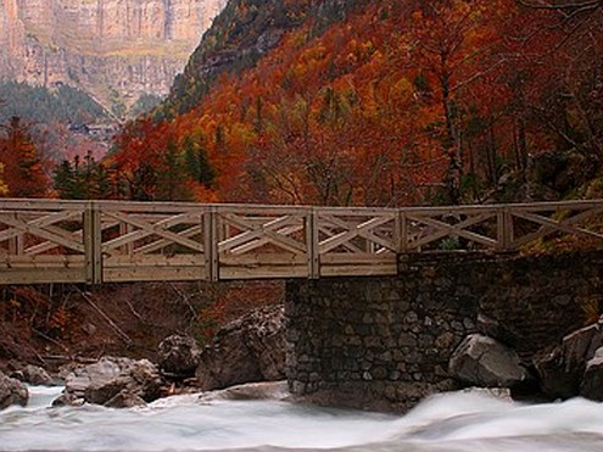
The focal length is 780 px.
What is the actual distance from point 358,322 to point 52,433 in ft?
17.6

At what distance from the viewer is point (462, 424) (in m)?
8.77

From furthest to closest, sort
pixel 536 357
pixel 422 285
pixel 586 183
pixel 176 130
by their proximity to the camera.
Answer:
pixel 176 130 > pixel 586 183 > pixel 422 285 > pixel 536 357

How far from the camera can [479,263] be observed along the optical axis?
1289 cm

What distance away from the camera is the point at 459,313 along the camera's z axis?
13.0 m

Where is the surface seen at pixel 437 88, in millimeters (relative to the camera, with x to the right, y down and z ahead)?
(3649, -3648, 20617)

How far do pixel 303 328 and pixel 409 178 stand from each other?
979 cm

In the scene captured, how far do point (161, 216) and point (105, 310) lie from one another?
17.6 metres

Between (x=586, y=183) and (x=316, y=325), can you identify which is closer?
(x=316, y=325)

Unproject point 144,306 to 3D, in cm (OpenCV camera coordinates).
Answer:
(-590, 309, 3020)

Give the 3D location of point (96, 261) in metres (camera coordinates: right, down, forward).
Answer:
(-2.95, 0.53, 11.67)

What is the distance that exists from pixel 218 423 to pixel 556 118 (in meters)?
11.9

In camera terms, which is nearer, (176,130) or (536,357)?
(536,357)

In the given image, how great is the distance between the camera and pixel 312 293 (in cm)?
1462

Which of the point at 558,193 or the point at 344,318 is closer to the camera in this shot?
the point at 344,318

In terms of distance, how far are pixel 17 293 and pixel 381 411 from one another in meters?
17.8

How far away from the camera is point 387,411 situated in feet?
43.8

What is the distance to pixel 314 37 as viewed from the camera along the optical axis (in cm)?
7830

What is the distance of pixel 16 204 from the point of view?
36.8ft

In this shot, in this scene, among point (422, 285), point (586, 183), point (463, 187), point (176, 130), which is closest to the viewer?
point (422, 285)

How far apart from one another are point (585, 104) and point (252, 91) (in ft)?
170

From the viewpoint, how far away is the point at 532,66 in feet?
55.6

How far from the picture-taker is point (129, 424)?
12922 mm
